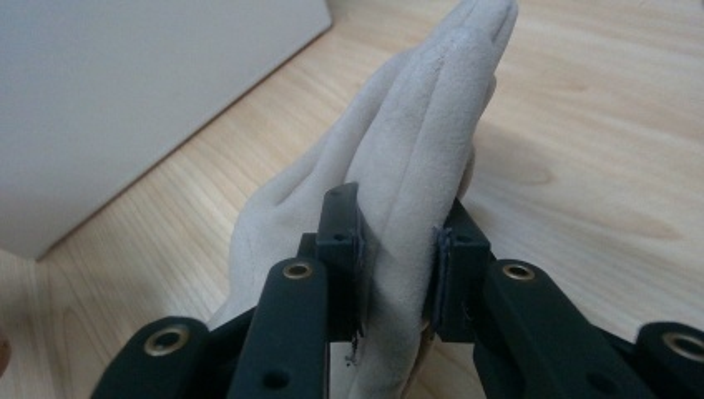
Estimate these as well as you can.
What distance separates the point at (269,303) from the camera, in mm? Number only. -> 62
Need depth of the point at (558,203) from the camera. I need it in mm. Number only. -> 164
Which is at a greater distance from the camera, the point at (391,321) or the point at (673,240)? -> point at (673,240)
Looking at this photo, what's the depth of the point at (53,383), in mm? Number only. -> 181
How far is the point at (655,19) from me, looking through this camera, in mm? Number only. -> 213
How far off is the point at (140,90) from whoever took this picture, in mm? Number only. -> 226
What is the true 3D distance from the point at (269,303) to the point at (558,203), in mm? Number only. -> 150
